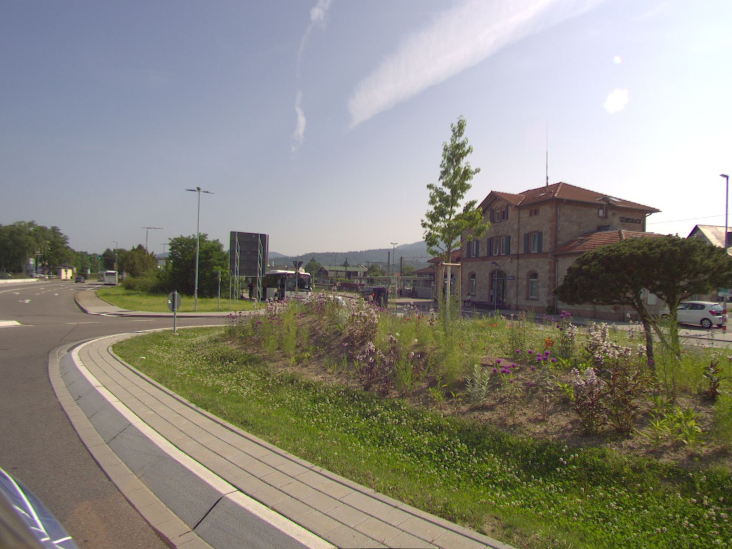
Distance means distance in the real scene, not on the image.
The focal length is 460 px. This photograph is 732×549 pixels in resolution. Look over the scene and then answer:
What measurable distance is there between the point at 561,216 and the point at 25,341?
107 feet

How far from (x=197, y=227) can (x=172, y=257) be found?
22820 millimetres

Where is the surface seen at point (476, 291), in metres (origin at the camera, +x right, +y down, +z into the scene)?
(10.70, 1.59, 43.88)

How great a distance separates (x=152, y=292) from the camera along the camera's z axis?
54.8 meters

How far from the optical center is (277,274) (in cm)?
4599

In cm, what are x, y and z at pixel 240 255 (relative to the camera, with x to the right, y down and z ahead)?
(-1045, -155, 3861)

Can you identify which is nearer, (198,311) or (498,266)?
(198,311)

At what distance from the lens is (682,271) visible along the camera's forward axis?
21.1 ft

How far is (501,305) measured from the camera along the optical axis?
39.8m

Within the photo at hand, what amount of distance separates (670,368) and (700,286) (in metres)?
1.49

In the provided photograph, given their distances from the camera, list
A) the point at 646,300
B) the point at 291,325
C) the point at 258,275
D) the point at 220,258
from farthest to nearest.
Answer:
the point at 220,258
the point at 258,275
the point at 291,325
the point at 646,300

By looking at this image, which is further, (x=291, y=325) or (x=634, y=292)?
(x=291, y=325)

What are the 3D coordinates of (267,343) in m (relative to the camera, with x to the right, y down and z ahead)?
(-2.21, 1.51, 10.43)

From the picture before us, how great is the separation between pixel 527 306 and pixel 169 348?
100ft

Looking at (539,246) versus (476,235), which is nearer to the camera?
(476,235)

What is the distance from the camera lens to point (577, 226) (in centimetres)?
3467

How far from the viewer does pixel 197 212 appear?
31.3m

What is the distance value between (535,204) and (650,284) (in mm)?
29993

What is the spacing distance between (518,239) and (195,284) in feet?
108

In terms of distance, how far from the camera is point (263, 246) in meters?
39.7

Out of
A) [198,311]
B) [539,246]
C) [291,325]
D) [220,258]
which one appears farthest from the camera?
[220,258]

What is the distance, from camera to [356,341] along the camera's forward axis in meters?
7.87

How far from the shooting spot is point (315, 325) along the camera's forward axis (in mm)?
10333
